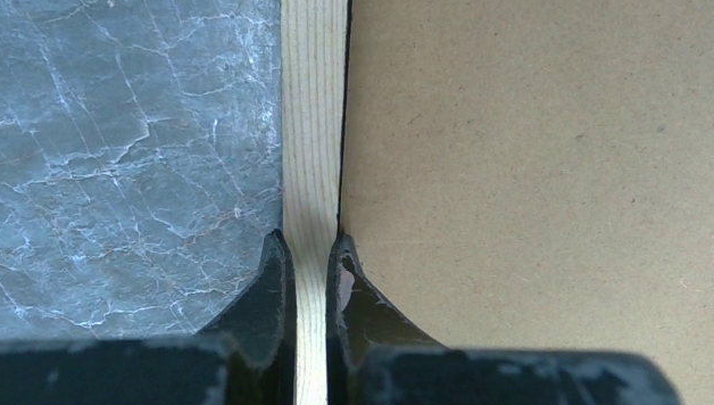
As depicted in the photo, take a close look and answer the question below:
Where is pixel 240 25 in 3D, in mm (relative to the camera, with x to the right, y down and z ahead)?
(-31, -47, 128)

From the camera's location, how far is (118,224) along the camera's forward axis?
0.523ft

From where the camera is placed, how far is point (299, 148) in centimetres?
14.3

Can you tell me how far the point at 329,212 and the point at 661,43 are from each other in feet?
0.328

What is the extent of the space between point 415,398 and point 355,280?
0.073 m

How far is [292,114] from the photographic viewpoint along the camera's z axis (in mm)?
139

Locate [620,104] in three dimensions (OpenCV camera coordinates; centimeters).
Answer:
(7.2, -2.7, 13.9)

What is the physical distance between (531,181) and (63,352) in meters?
0.139

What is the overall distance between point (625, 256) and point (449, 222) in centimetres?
5.8

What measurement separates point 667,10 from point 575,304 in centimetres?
9.5

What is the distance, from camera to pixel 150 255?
0.165 metres

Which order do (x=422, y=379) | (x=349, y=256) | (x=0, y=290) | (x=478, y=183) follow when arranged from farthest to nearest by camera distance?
1. (x=0, y=290)
2. (x=478, y=183)
3. (x=349, y=256)
4. (x=422, y=379)

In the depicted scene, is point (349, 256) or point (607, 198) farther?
point (607, 198)

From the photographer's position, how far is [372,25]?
12.7 centimetres

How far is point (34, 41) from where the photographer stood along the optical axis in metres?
0.129

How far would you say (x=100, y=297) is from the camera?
0.575ft

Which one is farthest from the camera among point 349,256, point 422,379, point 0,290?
point 0,290

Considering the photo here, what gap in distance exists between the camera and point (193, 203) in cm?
15.5

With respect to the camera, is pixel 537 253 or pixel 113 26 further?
pixel 537 253

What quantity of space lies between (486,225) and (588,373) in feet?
0.413

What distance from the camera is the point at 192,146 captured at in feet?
0.477

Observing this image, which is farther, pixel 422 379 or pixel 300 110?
pixel 300 110

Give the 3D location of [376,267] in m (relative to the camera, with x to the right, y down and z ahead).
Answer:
(0.006, 0.021, 0.165)
